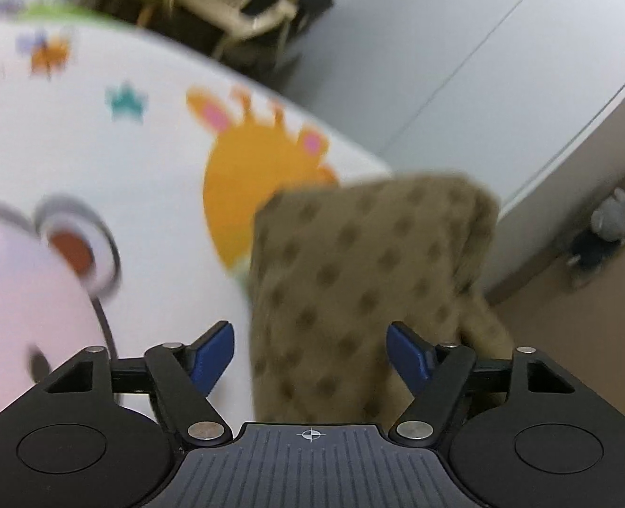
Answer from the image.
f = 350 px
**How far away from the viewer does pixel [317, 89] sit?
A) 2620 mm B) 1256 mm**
B)

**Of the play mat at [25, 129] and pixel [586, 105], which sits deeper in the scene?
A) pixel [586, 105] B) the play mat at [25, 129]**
A)

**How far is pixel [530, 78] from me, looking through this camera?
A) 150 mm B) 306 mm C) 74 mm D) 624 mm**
D)

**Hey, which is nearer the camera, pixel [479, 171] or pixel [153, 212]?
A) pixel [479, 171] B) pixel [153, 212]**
B)

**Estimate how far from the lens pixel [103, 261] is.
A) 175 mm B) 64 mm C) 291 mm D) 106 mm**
A)

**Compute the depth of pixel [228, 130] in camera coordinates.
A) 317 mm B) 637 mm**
A)

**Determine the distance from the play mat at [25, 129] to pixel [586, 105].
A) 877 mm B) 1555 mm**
A)

